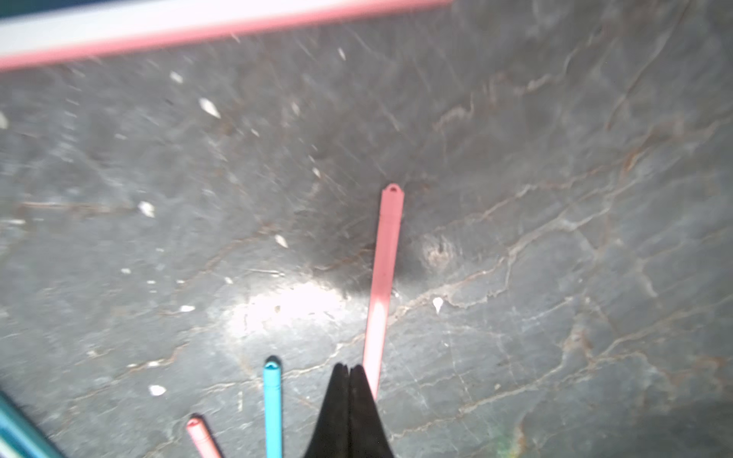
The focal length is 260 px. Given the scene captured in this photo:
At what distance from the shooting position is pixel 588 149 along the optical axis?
0.104 m

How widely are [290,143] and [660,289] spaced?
183mm

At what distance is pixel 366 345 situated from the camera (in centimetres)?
13.0

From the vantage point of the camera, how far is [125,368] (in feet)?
0.451

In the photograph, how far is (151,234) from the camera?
11.5cm

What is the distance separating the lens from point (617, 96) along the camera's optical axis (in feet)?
0.323

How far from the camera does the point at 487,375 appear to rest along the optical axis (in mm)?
138

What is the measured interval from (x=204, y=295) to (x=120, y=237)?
0.140ft

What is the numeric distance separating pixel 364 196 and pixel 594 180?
9.7 centimetres

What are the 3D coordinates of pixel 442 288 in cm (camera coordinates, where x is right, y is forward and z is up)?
(4.1, 12.2, -2.6)

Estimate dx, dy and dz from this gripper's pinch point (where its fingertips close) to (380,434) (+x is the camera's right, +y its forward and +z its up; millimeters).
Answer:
(5, -33, 4)

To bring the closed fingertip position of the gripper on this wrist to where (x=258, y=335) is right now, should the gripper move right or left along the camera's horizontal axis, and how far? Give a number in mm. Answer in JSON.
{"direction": "left", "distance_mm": 50}

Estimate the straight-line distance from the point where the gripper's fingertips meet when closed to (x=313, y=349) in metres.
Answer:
0.045

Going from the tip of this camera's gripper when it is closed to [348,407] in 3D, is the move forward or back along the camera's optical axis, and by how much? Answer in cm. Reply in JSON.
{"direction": "back", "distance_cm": 2.4}

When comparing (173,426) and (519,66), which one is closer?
(519,66)

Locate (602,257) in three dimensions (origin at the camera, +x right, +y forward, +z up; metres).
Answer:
(0.113, 0.118, -0.012)

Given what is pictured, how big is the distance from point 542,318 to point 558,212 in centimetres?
5.1

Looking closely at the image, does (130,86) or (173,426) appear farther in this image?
(173,426)

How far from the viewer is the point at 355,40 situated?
0.306 feet

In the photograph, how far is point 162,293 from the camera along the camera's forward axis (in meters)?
0.124

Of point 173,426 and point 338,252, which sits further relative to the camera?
point 173,426

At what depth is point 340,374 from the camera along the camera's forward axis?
0.086 metres

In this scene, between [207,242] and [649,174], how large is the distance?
0.629 feet

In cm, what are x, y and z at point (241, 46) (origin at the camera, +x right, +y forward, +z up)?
(-4.2, 9.4, 6.2)

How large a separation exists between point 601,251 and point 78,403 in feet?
0.927
